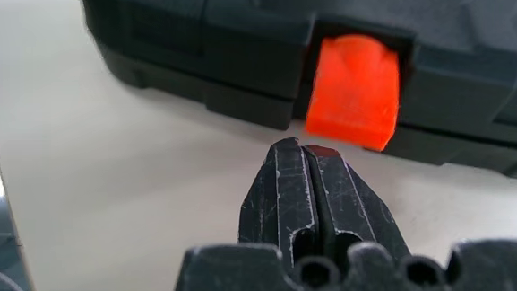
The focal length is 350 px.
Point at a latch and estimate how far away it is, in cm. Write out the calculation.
Location: (354, 91)
Edge pixels: (346, 142), (368, 36)
Size in the image = sqrt((368 - 346)**2 + (142 - 36)**2) = 108 px
Real size ~ 3.6 cm
Depth = focal length * real size / size in the image = 350 * 3.6 / 108 = 11.7 cm
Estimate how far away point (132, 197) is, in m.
0.145
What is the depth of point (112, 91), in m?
0.178
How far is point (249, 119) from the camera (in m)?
0.163
